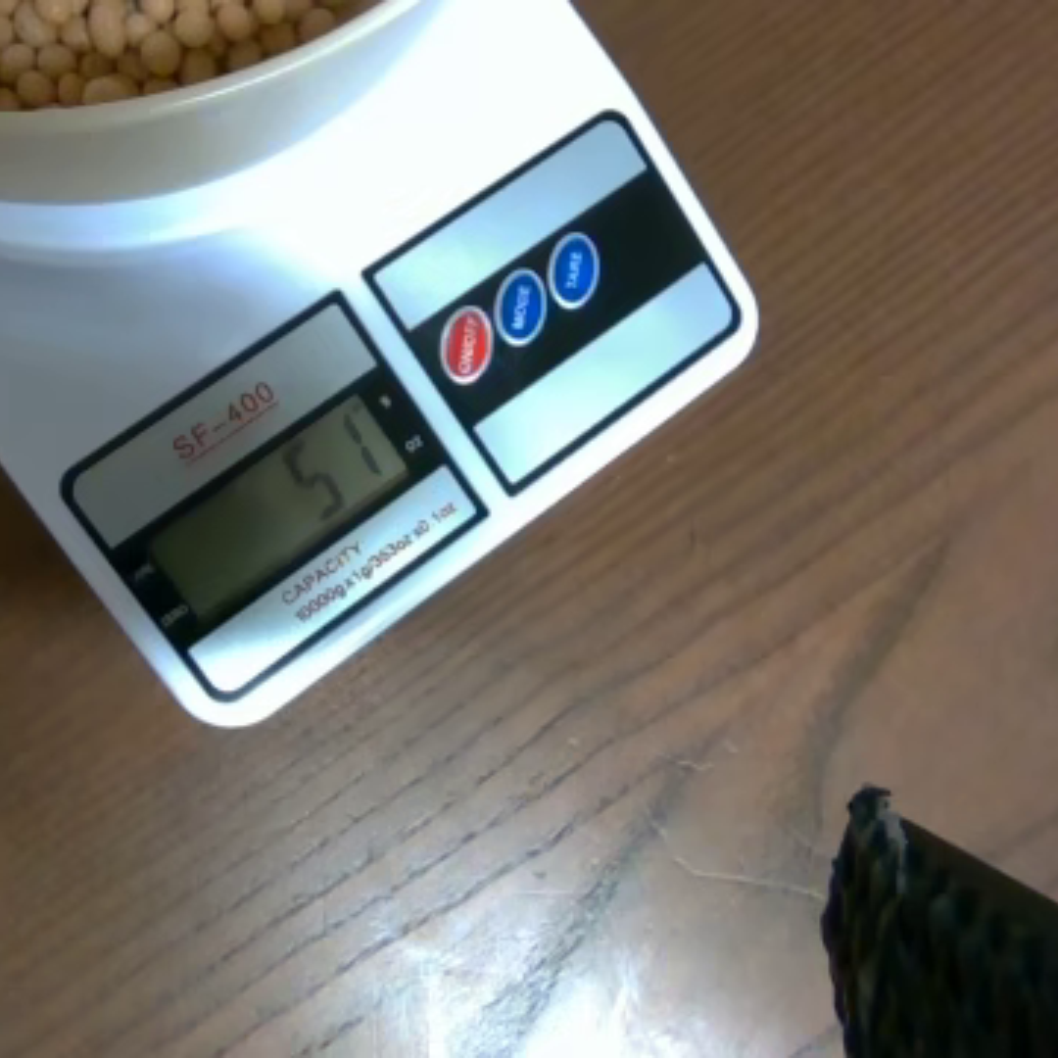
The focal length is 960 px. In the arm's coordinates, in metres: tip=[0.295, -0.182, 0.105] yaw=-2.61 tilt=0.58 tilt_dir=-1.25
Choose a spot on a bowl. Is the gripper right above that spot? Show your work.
Bowl: at (154, 145)
Where the gripper would land: (313, 745)
Offset right in the image ≈ -0.028 m
Offset up in the image ≈ 0.085 m
Image right, in the arm's axes = (cos(yaw), sin(yaw)) = (cos(-2.61), sin(-2.61)) = (-0.862, -0.507)
Image up, in the arm's axes = (-sin(yaw), cos(yaw)) = (0.507, -0.862)
Move = offset right × image right + offset up × image up = -0.028 × (-0.862, -0.507) + 0.085 × (0.507, -0.862) = (0.067, -0.059) m
Target = tip + move = (0.295, -0.182) + (0.067, -0.059) = (0.362, -0.241) m
Length of the move = √(0.067² + (-0.059)²) = 0.089 m
Lined up (within 0.02 m)? 0.089 ≥ 0.02, so no
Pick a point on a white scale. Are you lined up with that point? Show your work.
White scale: at (298, 368)
Where the gripper would land: (313, 745)
Offset right in the image ≈ -0.006 m
Offset up in the image ≈ 0.077 m
Image right, in the arm's axes = (cos(yaw), sin(yaw)) = (cos(-2.61), sin(-2.61)) = (-0.862, -0.507)
Image up, in the arm's axes = (-sin(yaw), cos(yaw)) = (0.507, -0.862)
Move = offset right × image right + offset up × image up = -0.006 × (-0.862, -0.507) + 0.077 × (0.507, -0.862) = (0.044, -0.063) m
Target = tip + move = (0.295, -0.182) + (0.044, -0.063) = (0.339, -0.245) m
Length of the move = √(0.044² + (-0.063)²) = 0.077 m
Lined up (within 0.02 m)? 0.077 ≥ 0.02, so no
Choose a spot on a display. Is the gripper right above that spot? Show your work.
Display: at (330, 471)
Where the gripper would land: (313, 745)
Offset right in the image ≈ 0.001 m
Offset up in the image ≈ 0.057 m
Image right, in the arm's axes = (cos(yaw), sin(yaw)) = (cos(-2.61), sin(-2.61)) = (-0.862, -0.507)
Image up, in the arm's axes = (-sin(yaw), cos(yaw)) = (0.507, -0.862)
Move = offset right × image right + offset up × image up = 0.001 × (-0.862, -0.507) + 0.057 × (0.507, -0.862) = (0.028, -0.050) m
Target = tip + move = (0.295, -0.182) + (0.028, -0.050) = (0.323, -0.232) m
Length of the move = √(0.028² + (-0.050)²) = 0.057 m
Lined up (within 0.02 m)? 0.057 ≥ 0.02, so no
